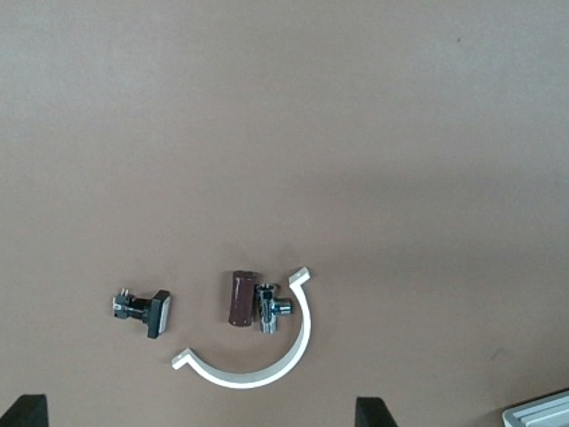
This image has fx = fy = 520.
### How far does the spot at <358, 121> lie from the point of view of this shot?
approximately 600 millimeters

### What depth would a depth sensor at the camera report for the spot at <410, 8>?
approximately 583 millimeters

### How much distance separates the camera from the spot at <236, 361>?
approximately 639 millimeters

### Distance between the spot at <358, 121> and the spot at <384, 240> please
approximately 142 millimeters

### Let me know whether the spot at <90, 23> is farther from the camera than 1000 millimeters.
no

### I want to know how far the spot at <554, 131> is from the camera.
approximately 628 millimeters

### I want to know how far the spot at <432, 167> is from the camera.
approximately 620 millimeters

### Please tell me the depth of the spot at <384, 240> as seen from the camera.
approximately 631 millimeters

